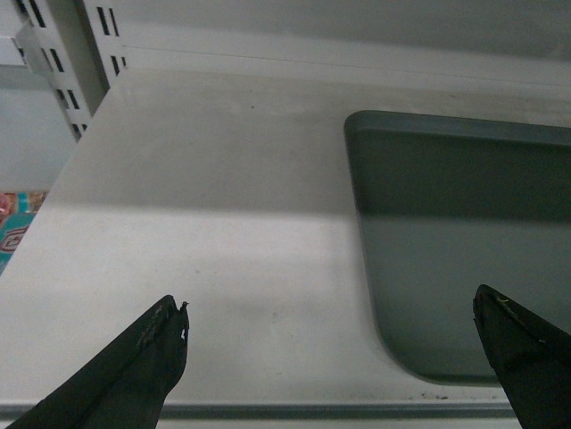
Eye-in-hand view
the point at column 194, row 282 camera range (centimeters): 23
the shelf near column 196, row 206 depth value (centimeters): 28
